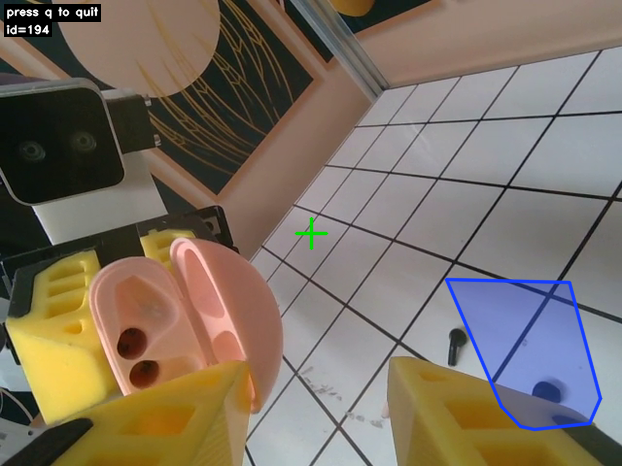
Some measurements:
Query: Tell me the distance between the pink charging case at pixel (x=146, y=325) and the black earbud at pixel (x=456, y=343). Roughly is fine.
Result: 29 cm
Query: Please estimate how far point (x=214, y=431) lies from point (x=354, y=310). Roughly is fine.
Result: 40 cm
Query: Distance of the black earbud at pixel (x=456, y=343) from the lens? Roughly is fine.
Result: 33 cm
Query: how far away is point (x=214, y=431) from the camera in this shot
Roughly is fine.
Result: 6 cm
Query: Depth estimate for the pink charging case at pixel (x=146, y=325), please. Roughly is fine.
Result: 10 cm
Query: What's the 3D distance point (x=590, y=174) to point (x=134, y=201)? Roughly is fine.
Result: 38 cm
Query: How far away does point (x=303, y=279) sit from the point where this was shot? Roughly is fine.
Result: 57 cm
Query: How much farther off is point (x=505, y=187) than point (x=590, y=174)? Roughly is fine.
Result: 6 cm
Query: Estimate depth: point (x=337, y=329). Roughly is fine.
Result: 45 cm
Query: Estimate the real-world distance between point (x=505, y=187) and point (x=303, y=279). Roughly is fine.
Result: 29 cm
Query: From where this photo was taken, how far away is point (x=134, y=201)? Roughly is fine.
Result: 18 cm
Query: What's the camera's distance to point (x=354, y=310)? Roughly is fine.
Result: 45 cm
